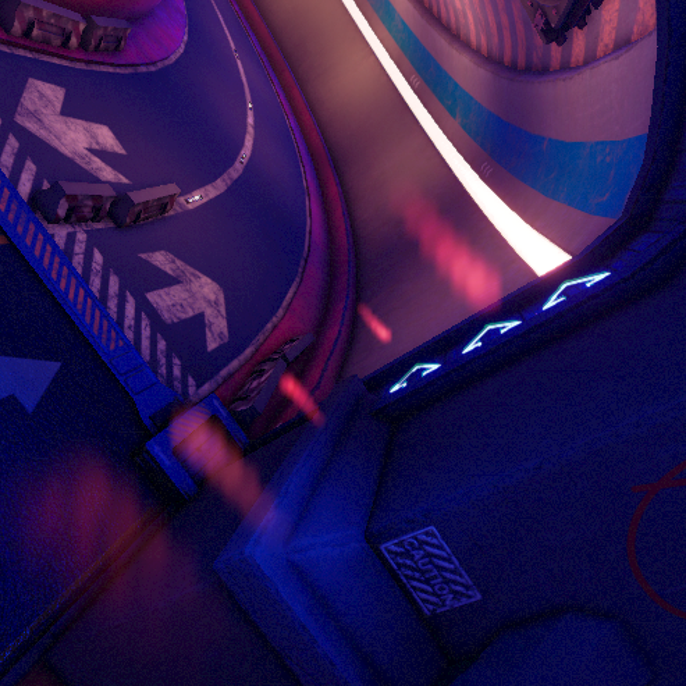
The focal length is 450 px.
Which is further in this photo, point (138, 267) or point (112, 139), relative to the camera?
point (112, 139)

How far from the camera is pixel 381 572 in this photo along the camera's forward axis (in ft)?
14.0

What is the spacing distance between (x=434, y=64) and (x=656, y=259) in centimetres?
2813

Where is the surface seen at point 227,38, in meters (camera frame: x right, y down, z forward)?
(-8.07, -21.26, 31.83)

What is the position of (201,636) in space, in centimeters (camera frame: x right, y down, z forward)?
(-148, 307, 456)

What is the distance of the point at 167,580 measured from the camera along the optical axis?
5.05 meters

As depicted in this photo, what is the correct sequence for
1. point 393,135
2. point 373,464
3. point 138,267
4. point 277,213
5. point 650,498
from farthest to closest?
point 393,135, point 277,213, point 138,267, point 373,464, point 650,498

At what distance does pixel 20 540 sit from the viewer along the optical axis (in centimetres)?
601

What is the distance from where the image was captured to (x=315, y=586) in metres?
4.03

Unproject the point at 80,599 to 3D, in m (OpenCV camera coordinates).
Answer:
(-3.63, 3.54, 6.05)

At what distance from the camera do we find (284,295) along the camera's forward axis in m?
17.4

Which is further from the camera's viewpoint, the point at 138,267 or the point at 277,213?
the point at 277,213

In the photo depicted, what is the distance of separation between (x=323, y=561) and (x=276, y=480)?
115 cm

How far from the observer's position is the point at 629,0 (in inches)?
364

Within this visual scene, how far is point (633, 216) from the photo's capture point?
704 cm

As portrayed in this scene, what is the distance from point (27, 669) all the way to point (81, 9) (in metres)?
18.2

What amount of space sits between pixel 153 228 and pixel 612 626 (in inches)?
505

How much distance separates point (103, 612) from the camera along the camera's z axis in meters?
5.38

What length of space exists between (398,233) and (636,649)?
2049cm

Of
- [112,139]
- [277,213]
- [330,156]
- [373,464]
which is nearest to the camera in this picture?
[373,464]

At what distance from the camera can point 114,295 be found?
32.5 ft

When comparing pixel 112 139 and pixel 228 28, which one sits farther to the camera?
pixel 228 28

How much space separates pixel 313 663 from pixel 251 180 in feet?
67.0
